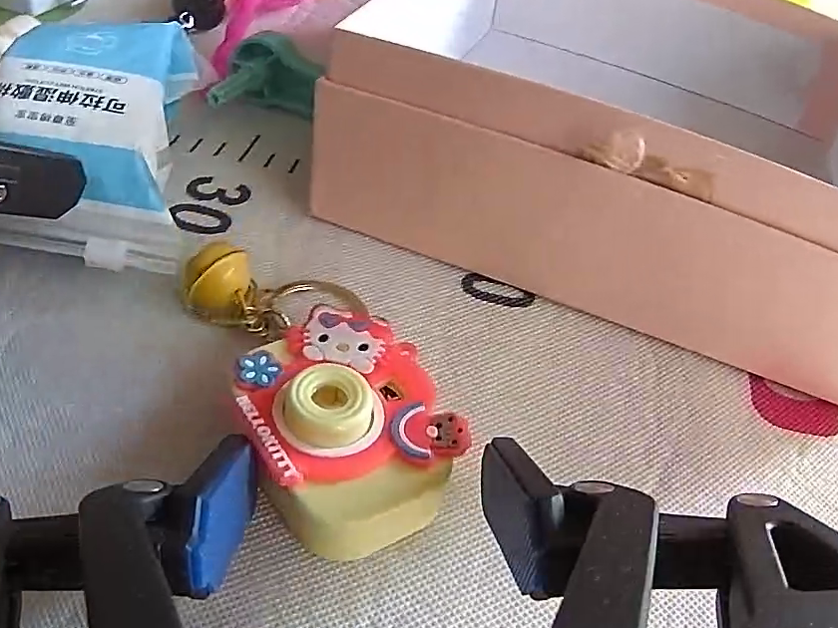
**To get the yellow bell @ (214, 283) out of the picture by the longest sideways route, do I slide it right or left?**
right

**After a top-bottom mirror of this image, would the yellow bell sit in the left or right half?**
left

